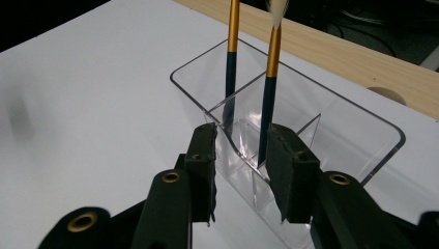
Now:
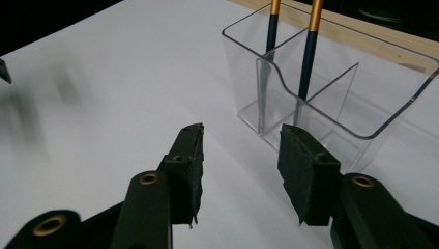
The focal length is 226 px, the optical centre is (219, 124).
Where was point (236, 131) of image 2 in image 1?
hidden
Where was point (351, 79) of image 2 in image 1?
[315, 128]
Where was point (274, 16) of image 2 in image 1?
[232, 53]
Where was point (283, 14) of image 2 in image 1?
[242, 50]
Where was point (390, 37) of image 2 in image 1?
[366, 57]
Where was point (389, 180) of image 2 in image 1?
hidden
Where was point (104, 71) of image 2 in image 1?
[64, 94]
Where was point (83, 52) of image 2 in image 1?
[44, 71]
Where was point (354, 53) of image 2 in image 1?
[316, 102]
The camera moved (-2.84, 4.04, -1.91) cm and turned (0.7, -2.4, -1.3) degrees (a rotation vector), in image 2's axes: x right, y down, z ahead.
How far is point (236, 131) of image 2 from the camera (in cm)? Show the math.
Same point in image 1: hidden, so can't triangulate
Estimated depth ≈ 23.9 cm
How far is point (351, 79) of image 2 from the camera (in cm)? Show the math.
Same point in image 1: (315, 128)
Lens distortion: small
Without the rotation = (315, 128) rotated by (-0.7, 2.4, 1.3) degrees = (326, 133)
Disparity in y = 133 − 79 = 54 px
Pixels from centre = 133 − 124 = 9 px
Depth = (focal length × move down − pixels from centre × move ahead) ÷ disparity = (226 × 4.04 − 9 × (-1.91)) ÷ 54 = (913.04 − (-17.19)) ÷ 54 = 930.23 ÷ 54 = 17.2 cm
